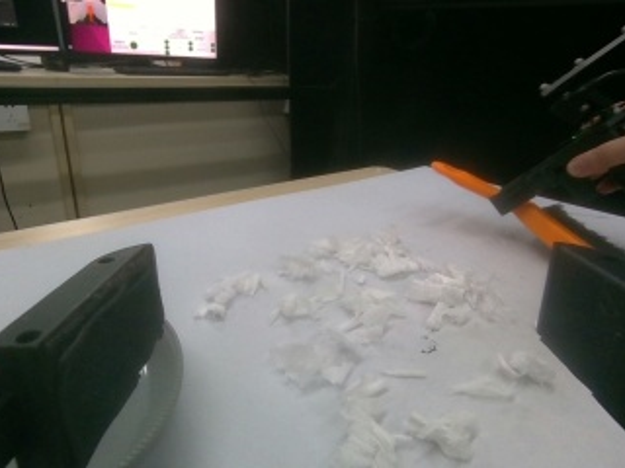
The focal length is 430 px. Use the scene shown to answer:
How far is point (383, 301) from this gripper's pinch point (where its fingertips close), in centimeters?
21.5

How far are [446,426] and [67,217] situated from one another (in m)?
1.48

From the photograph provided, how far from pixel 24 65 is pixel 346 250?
1491 mm

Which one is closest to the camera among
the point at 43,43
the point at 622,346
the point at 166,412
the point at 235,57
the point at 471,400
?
the point at 622,346

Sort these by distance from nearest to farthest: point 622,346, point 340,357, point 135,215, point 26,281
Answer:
point 622,346, point 340,357, point 26,281, point 135,215

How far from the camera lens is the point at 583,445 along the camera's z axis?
0.21 m

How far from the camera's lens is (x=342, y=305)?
1.033 ft

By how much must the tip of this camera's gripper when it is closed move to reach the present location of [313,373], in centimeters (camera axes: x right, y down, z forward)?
(-0.8, 7.4, 13.3)

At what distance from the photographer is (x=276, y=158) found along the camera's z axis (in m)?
1.90

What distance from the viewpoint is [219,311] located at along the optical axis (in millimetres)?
296

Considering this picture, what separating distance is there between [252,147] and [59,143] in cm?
73.2

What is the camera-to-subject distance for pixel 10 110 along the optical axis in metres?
1.18

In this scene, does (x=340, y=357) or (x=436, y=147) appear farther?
(x=436, y=147)

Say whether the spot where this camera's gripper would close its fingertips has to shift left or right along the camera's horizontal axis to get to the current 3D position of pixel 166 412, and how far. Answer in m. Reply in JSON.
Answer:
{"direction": "left", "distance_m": 0.072}

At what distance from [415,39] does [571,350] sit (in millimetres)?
1419

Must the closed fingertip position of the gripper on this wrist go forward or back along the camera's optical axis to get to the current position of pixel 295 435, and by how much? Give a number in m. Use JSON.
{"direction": "forward", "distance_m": 0.091}

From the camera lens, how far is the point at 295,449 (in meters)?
0.20

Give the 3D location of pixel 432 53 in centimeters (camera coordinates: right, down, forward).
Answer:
(36.0, -54.3, 127.2)

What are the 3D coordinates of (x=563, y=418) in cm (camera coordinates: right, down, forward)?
(13.3, 9.8, 22.4)

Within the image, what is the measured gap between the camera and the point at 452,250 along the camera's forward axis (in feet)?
1.38

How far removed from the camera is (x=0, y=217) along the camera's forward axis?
1.24 meters

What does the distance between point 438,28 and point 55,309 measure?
1.41 metres

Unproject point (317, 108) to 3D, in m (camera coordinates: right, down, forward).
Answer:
(0.018, -0.478, 1.612)

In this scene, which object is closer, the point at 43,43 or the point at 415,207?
the point at 415,207

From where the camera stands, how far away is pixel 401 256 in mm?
398

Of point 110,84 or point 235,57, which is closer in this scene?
point 110,84

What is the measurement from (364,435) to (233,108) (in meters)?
1.63
